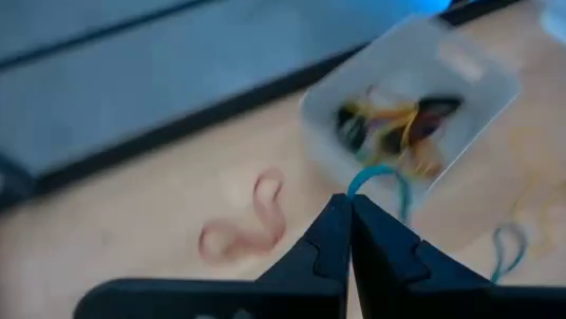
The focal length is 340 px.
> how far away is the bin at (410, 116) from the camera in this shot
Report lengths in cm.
about 37.0 cm
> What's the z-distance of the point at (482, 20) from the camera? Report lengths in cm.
about 46.8 cm
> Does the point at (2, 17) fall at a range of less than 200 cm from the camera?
yes
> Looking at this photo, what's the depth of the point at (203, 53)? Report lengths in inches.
about 52.6 in
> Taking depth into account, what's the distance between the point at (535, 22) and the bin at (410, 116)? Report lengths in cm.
about 29.2 cm
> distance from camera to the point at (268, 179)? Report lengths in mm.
about 359 mm
